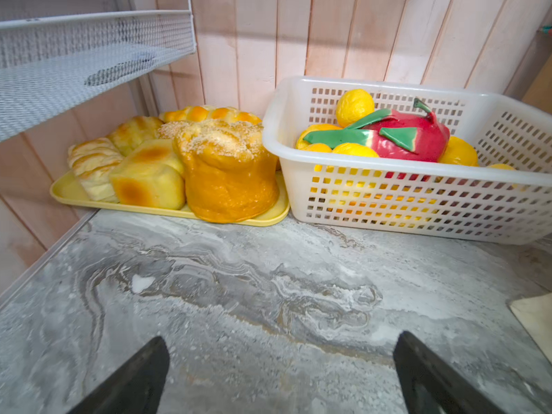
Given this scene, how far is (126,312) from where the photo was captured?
0.651 ft

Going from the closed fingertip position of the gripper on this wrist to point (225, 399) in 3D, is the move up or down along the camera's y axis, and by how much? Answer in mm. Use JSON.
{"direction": "down", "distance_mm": 70}

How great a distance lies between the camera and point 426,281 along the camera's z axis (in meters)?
0.229

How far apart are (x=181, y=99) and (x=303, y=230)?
356 millimetres

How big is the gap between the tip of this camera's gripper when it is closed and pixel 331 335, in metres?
0.115

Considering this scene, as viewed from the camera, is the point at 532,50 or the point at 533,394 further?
the point at 532,50

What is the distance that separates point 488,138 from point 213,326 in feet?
1.486

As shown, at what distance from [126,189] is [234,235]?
0.130 m

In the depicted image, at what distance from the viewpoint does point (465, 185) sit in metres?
0.194

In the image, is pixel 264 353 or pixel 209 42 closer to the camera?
pixel 264 353

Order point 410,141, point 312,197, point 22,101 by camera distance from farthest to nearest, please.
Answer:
point 410,141 → point 312,197 → point 22,101

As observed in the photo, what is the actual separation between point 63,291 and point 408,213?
33.8 cm

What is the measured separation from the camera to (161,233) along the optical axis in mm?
265

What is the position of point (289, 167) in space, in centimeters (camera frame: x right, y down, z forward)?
(1.2, -3.3, 21.1)

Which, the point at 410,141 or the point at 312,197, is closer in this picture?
the point at 312,197

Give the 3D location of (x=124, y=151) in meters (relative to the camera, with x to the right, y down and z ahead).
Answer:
(-0.227, -0.078, 0.355)

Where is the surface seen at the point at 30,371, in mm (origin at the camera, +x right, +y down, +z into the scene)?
(-175, 110, 165)

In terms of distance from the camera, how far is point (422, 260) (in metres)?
0.248

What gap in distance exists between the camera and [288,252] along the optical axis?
251mm

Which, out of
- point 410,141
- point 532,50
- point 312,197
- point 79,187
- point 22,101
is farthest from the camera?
point 532,50

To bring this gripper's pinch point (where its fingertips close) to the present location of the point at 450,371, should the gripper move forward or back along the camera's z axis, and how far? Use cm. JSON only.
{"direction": "back", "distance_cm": 2.4}

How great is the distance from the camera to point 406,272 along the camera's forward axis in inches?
9.31

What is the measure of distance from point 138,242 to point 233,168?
13.2cm

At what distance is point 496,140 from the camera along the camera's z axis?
0.342 metres

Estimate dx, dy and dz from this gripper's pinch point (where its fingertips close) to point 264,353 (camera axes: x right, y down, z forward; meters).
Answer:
(-0.010, 0.053, 0.085)

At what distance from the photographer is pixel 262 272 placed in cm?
23.2

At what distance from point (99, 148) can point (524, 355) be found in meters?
0.481
